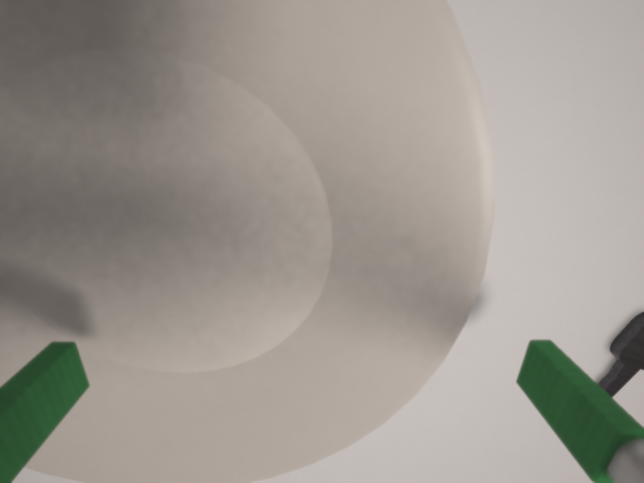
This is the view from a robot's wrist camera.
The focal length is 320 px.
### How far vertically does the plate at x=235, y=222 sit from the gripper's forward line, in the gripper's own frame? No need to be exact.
30 mm up in the tool frame.

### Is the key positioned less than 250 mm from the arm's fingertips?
yep

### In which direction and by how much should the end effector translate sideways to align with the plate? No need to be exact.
17 mm to the left or so.

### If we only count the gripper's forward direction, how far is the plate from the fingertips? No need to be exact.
The plate is 14 mm ahead.

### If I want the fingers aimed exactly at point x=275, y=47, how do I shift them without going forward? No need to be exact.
Translate 5 mm to the left and 66 mm up.

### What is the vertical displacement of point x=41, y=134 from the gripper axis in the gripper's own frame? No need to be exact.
Moving 51 mm up aligns it.

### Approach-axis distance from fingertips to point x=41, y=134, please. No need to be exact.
Close to 12 mm.

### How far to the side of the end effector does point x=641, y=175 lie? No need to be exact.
For point x=641, y=175: 86 mm to the right.

